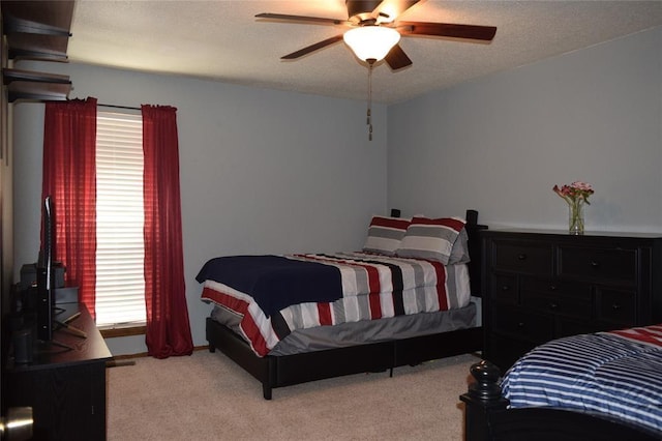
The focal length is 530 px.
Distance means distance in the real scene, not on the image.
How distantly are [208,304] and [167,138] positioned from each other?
4.94 ft

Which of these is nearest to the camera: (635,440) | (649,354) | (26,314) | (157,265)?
(635,440)

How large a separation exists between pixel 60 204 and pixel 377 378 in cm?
273

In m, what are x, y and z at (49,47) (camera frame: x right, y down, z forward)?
(-1.34, -0.83, 2.50)

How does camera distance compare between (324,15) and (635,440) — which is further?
(324,15)

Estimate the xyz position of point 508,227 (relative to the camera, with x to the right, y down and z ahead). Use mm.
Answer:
(1450, 55, 4293)

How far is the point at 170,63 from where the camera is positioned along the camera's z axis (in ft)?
13.5

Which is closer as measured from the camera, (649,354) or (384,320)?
(649,354)

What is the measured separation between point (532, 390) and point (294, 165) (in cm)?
381

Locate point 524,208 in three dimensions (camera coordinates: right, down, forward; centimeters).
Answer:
(154, -9, 417)

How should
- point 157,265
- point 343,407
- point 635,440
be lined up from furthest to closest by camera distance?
point 157,265 → point 343,407 → point 635,440

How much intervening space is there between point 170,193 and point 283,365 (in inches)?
73.5

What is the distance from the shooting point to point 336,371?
3.59 metres

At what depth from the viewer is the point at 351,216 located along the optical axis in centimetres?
543

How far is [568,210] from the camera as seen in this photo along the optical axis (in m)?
3.82

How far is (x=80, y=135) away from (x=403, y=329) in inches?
115

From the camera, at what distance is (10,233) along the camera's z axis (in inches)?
119

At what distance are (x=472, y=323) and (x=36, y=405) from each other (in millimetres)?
3234

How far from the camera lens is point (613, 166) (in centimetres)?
354

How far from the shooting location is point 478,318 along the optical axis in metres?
4.47

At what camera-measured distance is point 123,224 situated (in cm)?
434

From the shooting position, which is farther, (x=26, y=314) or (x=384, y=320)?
(x=384, y=320)

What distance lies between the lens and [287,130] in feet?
16.6
